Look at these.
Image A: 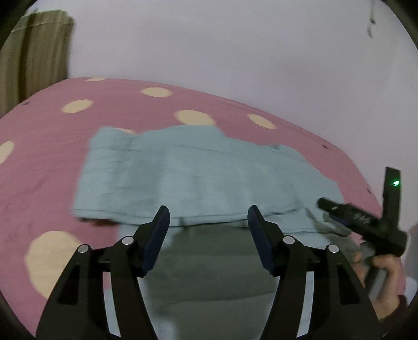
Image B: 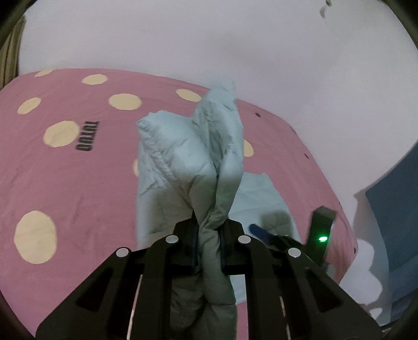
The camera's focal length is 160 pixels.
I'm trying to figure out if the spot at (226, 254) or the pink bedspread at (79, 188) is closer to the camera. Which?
spot at (226, 254)
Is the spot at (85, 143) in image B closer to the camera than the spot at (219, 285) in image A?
No.
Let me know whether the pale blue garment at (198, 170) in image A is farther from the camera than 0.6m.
No.
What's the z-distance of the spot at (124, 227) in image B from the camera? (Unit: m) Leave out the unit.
0.214
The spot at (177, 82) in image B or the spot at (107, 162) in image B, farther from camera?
spot at (177, 82) in image B
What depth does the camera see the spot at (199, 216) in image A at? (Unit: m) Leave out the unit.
0.186
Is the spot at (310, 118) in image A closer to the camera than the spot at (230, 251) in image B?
No.
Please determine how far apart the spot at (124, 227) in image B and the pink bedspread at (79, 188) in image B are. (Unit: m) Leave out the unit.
0.109
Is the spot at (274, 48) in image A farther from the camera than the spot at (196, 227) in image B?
Yes.
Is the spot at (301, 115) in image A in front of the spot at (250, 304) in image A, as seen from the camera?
No.
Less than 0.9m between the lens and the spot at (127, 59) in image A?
Yes.
